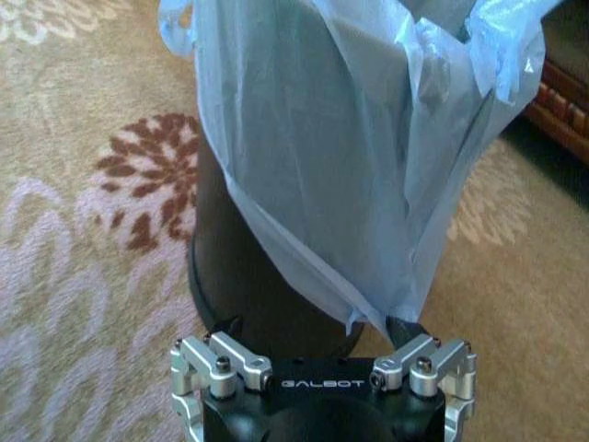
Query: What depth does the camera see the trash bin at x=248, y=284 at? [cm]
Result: 26.1
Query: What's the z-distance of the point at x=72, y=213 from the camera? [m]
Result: 0.335
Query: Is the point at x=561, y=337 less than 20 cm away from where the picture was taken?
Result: Nope
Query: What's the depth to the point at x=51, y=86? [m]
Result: 0.427
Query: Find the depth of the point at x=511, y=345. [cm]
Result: 41.2
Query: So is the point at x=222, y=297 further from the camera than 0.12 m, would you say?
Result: Yep
